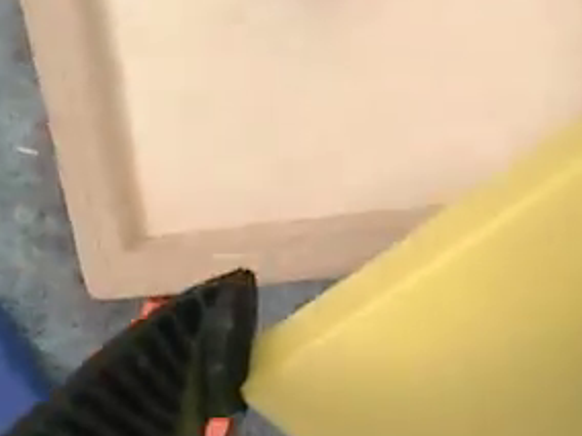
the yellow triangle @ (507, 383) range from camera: 0.116 m
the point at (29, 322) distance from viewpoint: 0.211 m
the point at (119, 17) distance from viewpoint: 0.179 m
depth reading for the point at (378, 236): 0.193 m
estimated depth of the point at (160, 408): 0.102 m
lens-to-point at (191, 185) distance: 0.195 m
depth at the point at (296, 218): 0.199 m
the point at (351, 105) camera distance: 0.187 m
